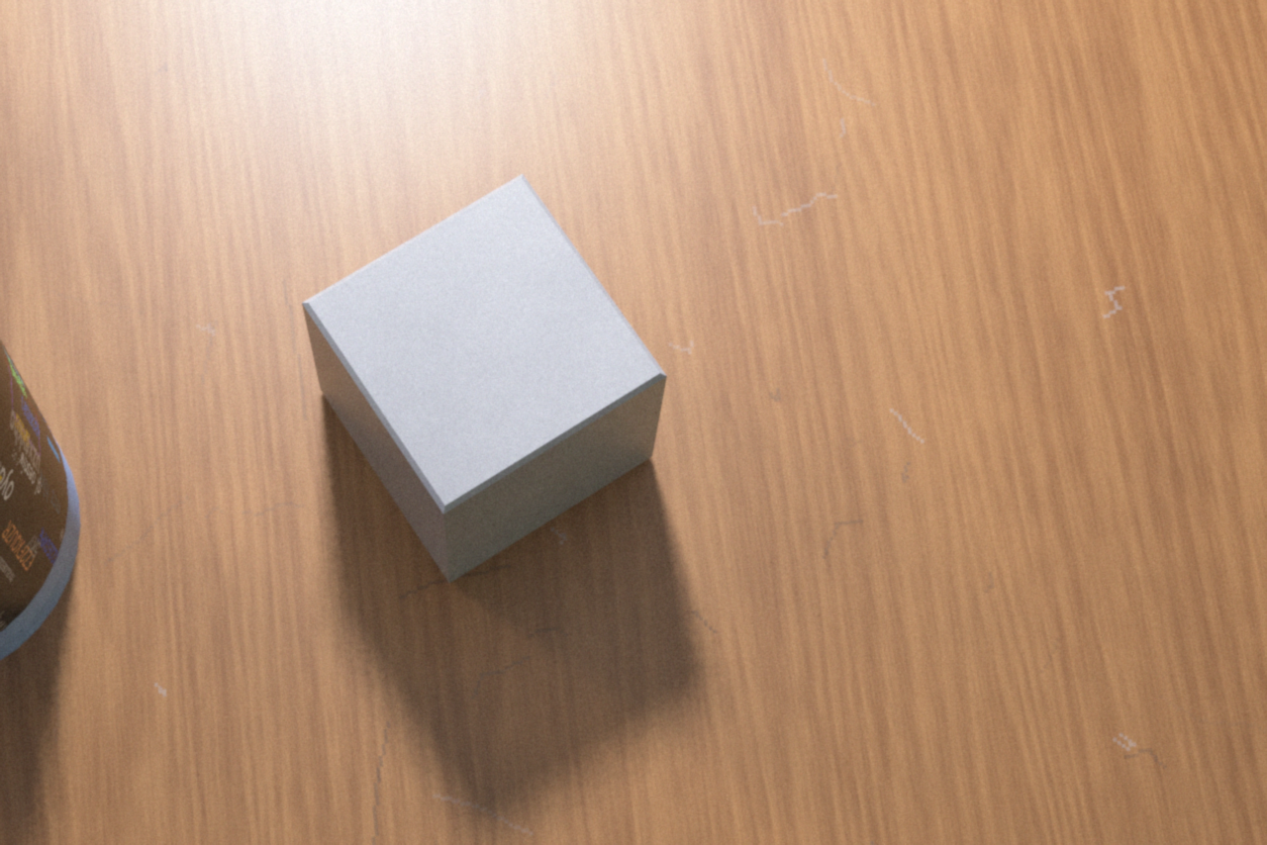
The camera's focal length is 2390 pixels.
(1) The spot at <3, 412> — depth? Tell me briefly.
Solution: Roughly 41.7 centimetres from the viewpoint.
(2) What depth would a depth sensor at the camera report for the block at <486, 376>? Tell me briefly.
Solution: I'd say 45.3 centimetres.
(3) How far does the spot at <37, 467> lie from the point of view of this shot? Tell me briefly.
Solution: Roughly 44.7 centimetres from the viewpoint.
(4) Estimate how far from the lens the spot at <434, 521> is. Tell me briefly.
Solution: Somewhere near 46.2 centimetres.
